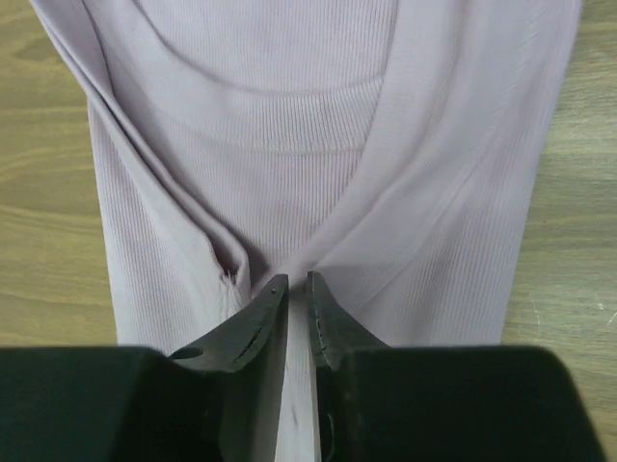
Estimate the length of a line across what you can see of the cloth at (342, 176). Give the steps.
Physical size ≈ 19.7 cm
Edge pixels: (96, 176), (534, 176)
Size in the image = 534 - 96 = 438 px
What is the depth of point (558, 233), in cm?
13.8
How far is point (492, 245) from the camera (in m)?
0.14
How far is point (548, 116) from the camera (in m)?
0.13
